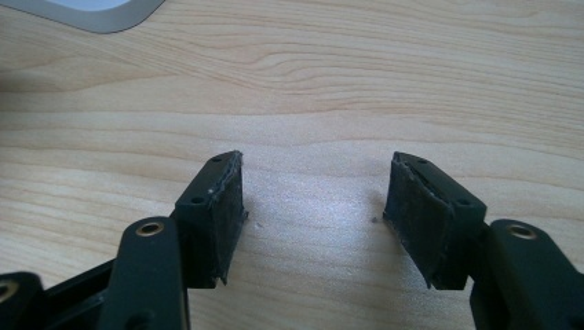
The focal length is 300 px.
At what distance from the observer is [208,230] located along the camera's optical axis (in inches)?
2.40

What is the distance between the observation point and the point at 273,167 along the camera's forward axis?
117mm

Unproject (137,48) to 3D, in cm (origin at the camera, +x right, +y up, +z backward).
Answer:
(-7.8, 5.8, -14.9)

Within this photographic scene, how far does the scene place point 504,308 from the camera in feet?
0.184

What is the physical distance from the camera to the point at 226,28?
0.158 metres

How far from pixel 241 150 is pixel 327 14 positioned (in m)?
0.097

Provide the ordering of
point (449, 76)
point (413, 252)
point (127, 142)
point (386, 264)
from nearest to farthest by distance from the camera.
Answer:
point (413, 252)
point (386, 264)
point (127, 142)
point (449, 76)

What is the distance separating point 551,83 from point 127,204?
0.633 feet

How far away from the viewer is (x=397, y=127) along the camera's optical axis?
127 mm

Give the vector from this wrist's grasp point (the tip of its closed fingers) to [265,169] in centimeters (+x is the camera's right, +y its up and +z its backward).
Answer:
(-1.9, 0.5, -0.4)

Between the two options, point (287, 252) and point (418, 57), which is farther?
point (418, 57)

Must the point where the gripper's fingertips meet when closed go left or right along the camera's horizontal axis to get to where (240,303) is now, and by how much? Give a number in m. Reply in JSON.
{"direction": "left", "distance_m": 0.025}

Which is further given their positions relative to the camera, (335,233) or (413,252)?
(335,233)

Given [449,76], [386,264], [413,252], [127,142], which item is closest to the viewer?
[413,252]

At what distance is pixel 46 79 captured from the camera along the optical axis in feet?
0.456

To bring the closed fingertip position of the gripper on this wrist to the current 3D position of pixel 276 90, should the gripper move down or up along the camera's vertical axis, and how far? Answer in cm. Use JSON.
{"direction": "up", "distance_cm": 4.1}

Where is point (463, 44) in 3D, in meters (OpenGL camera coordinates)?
(0.089, 0.062, -0.153)

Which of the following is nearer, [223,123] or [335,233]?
[335,233]

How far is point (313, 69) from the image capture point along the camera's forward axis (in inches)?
5.64

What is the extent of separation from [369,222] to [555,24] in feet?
0.528

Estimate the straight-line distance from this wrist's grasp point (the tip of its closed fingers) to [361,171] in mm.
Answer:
19

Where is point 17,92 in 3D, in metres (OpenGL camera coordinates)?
(-0.124, 0.033, -0.135)

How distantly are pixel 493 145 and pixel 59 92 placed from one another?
0.626ft

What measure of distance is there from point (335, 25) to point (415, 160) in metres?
0.104

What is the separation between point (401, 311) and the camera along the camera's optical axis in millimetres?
92

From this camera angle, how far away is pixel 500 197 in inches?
4.39

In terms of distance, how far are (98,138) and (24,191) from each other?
0.103 ft
